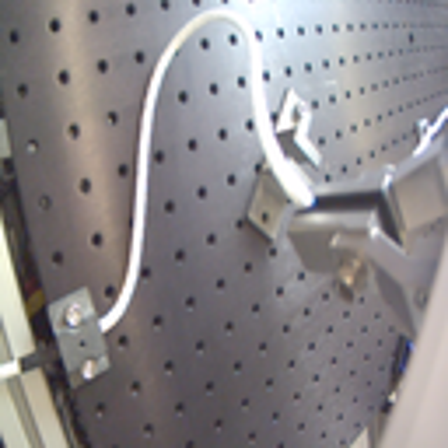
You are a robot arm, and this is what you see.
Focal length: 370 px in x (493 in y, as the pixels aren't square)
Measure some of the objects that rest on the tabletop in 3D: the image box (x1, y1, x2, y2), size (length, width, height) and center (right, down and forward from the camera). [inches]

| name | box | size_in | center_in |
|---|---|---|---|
| metal bracket | [49, 287, 108, 388] | [1.5, 1.0, 0.8] | [-3.2, 1.9, 7.5] |

